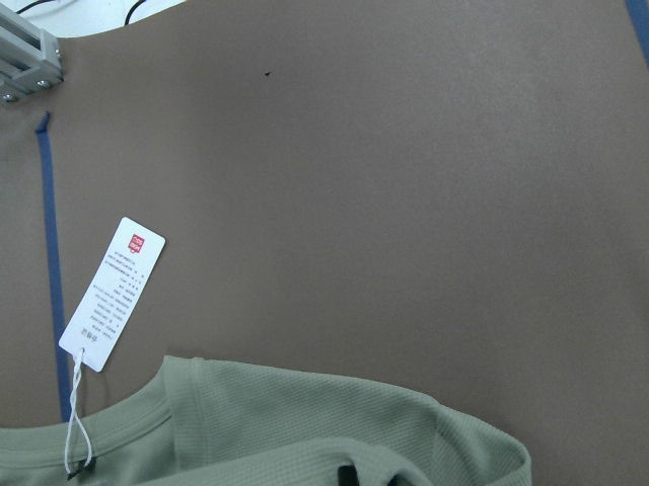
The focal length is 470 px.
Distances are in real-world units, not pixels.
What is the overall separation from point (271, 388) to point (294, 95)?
0.609 feet

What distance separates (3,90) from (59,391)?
22.7 cm

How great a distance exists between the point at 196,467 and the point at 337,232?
0.17m

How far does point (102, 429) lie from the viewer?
0.31 metres

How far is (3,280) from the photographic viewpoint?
350 millimetres

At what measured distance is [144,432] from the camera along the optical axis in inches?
11.71

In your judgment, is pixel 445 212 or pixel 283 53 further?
pixel 283 53

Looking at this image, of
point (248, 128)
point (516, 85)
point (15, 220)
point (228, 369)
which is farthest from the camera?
point (15, 220)

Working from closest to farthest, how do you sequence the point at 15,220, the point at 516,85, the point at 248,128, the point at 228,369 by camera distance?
the point at 516,85, the point at 228,369, the point at 248,128, the point at 15,220

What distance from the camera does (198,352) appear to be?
29.8 centimetres

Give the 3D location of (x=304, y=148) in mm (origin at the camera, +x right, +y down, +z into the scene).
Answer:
(-13, -60, 299)

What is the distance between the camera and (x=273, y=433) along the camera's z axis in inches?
10.84

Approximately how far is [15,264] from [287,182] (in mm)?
220

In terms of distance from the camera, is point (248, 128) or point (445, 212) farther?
point (248, 128)

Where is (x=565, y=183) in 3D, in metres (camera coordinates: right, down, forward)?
(0.130, -0.031, 0.254)

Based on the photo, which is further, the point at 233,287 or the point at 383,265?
the point at 233,287

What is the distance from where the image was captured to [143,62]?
34.4 centimetres

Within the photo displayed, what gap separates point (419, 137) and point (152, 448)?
25.4cm

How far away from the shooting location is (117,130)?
1.121ft

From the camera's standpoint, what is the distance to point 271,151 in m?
0.30

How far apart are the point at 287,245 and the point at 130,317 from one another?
0.12 meters

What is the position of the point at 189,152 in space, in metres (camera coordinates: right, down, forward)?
(-0.094, -0.061, 0.322)

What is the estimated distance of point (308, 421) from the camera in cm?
27.1
